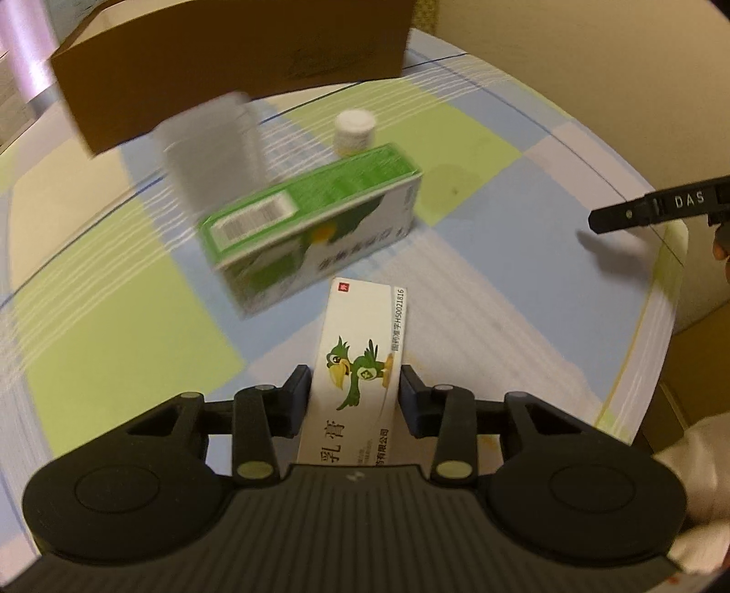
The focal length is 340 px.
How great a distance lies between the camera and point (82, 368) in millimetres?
164

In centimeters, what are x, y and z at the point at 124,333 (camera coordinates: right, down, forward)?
(-14.7, 2.7, 17.8)

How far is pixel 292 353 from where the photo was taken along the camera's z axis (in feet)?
0.602

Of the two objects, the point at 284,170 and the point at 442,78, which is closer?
the point at 284,170

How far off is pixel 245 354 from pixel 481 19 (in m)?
1.049

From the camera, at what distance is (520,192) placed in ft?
0.841

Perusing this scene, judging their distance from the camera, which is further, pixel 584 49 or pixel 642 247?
pixel 584 49

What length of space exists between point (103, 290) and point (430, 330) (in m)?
0.220

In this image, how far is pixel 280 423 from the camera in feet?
0.351

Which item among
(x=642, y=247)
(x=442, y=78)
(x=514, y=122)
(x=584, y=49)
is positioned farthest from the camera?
(x=584, y=49)

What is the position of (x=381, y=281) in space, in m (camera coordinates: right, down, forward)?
(0.015, -0.006, 0.208)

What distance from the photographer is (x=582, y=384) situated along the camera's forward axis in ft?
0.600

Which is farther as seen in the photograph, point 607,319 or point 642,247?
point 642,247

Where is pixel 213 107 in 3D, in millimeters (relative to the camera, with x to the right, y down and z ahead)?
(-77, -99, 154)

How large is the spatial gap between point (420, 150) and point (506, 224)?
9.6cm

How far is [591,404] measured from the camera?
0.176m

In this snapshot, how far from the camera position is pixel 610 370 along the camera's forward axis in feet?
0.616

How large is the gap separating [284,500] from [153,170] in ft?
0.941

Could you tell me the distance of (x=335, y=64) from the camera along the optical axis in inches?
11.30

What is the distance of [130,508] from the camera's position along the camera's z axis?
41 millimetres

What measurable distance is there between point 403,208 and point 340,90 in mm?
202

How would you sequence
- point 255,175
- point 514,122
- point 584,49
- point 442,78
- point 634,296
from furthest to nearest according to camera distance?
point 584,49 → point 442,78 → point 514,122 → point 634,296 → point 255,175

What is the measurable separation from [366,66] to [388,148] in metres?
0.196
